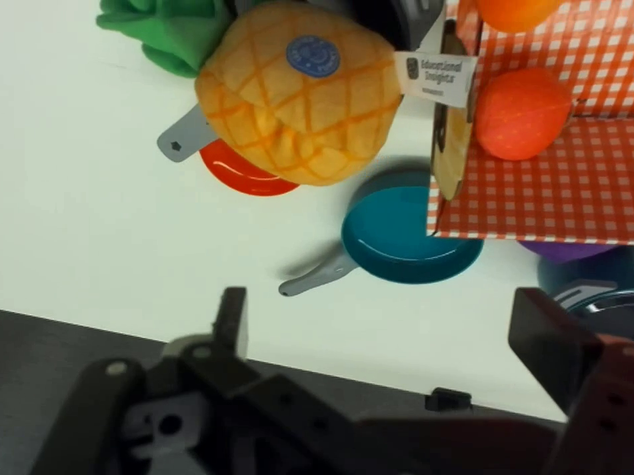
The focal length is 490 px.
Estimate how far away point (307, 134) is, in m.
0.21
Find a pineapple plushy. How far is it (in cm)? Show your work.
Location: (297, 84)
Edge pixels: (216, 49), (387, 134)
Span in the image = √((387 - 216)² + (134 - 49)²) = 191 px
True span ≈ 8.9 cm
Depth = focal length · true span / span in the image = 490 · 8.9 / 191 = 22.8 cm
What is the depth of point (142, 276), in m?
0.56
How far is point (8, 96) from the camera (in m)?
0.42
